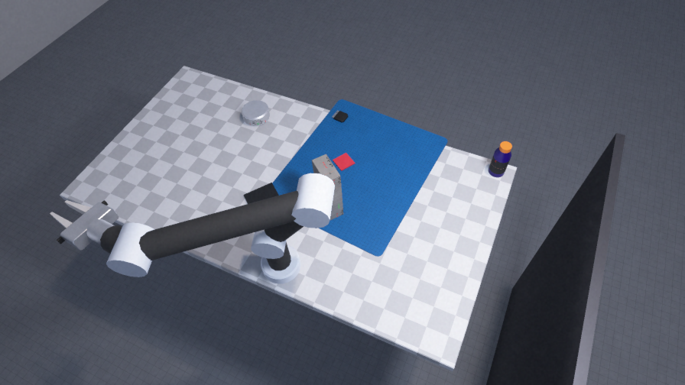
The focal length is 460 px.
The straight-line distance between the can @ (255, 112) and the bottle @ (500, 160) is 0.74 m.
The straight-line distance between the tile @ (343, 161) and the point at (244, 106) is 0.38 m.
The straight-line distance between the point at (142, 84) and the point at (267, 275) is 2.03 m.
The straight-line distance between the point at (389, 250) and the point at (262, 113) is 0.59 m.
